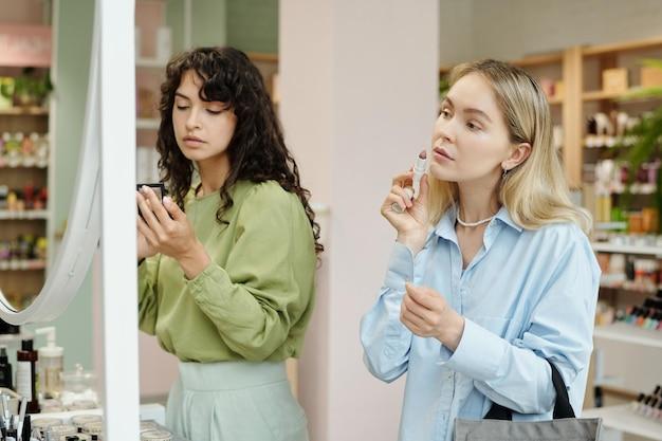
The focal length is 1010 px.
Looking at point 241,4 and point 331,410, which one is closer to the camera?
point 331,410

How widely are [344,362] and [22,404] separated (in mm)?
2004

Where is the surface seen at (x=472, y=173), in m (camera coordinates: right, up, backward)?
(0.27, 0.09, -1.96)

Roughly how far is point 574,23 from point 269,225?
7.60 metres

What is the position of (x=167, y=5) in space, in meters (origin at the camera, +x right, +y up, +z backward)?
(-1.28, 1.69, -7.96)

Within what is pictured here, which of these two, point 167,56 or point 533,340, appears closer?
point 533,340

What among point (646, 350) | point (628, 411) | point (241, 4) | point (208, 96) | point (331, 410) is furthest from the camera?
point (241, 4)

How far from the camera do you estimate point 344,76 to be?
3975 mm

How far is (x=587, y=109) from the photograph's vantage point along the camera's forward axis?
902 cm

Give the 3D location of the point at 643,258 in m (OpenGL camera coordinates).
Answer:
(2.48, -0.30, -8.03)

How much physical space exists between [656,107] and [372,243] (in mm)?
5293

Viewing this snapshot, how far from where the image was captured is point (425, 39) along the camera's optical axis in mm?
4152

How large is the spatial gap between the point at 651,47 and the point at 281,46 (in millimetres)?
5095

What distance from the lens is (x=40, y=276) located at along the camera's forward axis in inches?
326

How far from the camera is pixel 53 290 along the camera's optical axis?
1.56 m

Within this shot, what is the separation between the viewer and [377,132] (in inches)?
159

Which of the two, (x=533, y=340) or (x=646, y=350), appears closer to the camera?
(x=533, y=340)

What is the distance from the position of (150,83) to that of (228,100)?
5.53 meters

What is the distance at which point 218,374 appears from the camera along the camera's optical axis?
7.80 feet

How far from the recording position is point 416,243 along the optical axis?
2.03 meters

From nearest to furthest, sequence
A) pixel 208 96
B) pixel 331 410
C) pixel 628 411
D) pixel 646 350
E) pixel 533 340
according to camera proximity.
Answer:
pixel 533 340
pixel 208 96
pixel 331 410
pixel 628 411
pixel 646 350

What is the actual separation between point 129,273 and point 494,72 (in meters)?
0.97

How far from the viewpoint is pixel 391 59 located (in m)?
4.09
